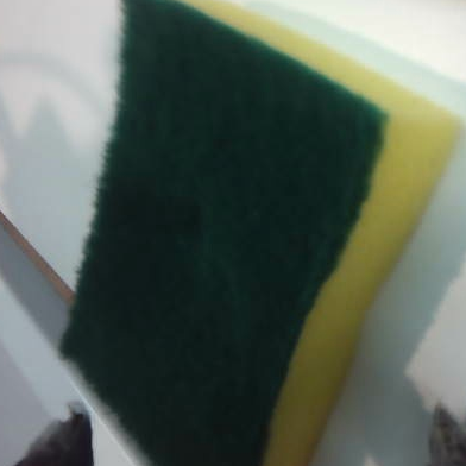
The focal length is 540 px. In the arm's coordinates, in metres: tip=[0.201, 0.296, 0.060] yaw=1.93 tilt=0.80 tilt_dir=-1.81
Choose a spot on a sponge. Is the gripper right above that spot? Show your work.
Sponge: at (272, 170)
Where the gripper would land: (297, 396)
Offset right in the picture: about -0.001 m
Offset up in the picture: about 0.042 m
Picture right, in the arm's axes = (cos(yaw), sin(yaw)) = (cos(1.93), sin(1.93)) = (-0.352, 0.936)
Picture up, in the arm's axes = (-sin(yaw), cos(yaw)) = (-0.936, -0.352)
Move = offset right * picture right + offset up * picture up = -0.001 * (-0.352, 0.936) + 0.042 * (-0.936, -0.352) = (-0.039, -0.016) m
New position = tip + move = (0.201, 0.296) + (-0.039, -0.016) = (0.162, 0.280) m
Length of the move = sqrt((-0.039)^2 + (-0.016)^2) = 0.042 m
Lined up (within 0.02 m)? 0.042 >= 0.02, so no
